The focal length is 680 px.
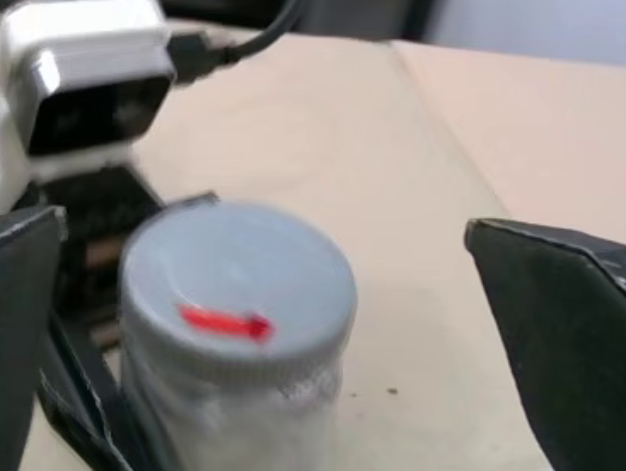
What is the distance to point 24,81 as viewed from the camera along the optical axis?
0.182 metres

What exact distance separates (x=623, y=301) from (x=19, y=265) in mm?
68

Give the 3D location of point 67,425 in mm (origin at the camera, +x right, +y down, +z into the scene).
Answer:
(-67, 52, 181)

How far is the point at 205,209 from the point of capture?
0.164 meters

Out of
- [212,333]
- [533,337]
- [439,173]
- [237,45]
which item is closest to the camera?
[533,337]

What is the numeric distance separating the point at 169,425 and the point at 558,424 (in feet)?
0.328

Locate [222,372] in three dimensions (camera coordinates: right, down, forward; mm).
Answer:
(-20, 29, 147)

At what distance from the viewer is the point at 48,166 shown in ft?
0.705

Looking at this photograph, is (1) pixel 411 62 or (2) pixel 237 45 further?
(1) pixel 411 62

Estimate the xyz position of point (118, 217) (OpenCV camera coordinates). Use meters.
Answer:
(-0.065, -0.006, 0.222)

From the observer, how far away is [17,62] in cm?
18.0

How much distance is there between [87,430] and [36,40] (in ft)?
0.351

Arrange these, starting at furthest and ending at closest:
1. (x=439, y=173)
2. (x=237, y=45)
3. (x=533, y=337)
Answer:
(x=439, y=173) → (x=237, y=45) → (x=533, y=337)

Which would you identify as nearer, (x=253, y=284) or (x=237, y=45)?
(x=253, y=284)

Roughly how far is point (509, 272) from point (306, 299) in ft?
0.204

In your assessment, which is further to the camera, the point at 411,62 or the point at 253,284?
the point at 411,62

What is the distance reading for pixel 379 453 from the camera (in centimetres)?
30.6

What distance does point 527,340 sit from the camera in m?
0.094

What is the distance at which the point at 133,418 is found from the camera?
17.4 centimetres

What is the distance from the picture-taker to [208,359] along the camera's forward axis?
145 mm

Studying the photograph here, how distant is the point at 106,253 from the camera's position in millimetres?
215
